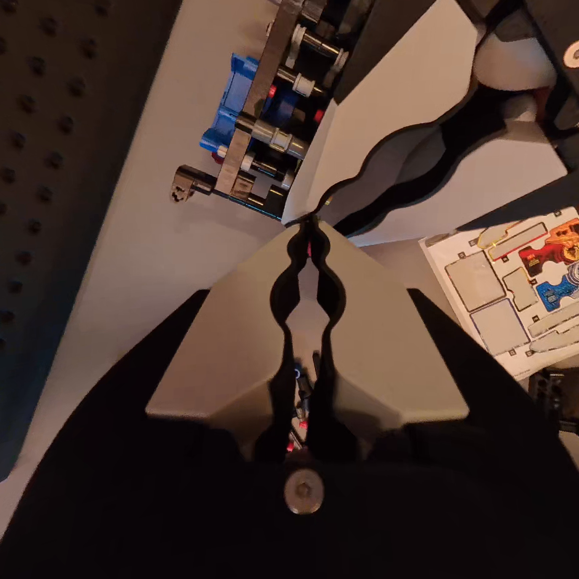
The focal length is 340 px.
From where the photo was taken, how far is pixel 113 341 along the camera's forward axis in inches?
9.88

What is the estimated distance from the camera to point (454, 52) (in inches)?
3.32

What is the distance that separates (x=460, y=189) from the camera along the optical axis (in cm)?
11.3

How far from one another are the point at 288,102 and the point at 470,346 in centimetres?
12.8

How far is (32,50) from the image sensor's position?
179 mm

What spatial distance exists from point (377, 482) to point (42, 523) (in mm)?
49

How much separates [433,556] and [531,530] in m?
0.014

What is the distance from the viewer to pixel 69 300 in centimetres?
24.2

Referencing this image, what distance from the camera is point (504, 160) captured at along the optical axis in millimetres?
101

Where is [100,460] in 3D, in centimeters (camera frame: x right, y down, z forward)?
(-3.1, 2.7, 6.2)

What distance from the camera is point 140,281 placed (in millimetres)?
234

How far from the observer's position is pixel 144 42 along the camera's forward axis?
177 mm

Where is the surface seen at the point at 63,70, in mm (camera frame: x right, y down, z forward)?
(-122, -121, 180)

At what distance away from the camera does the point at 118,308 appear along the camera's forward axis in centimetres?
24.3

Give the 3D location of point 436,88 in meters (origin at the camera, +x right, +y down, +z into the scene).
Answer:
(0.044, -0.060, 0.092)

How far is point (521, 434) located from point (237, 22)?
22.1cm

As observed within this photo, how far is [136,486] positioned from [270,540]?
0.83 inches

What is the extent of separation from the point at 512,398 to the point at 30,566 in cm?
8.1
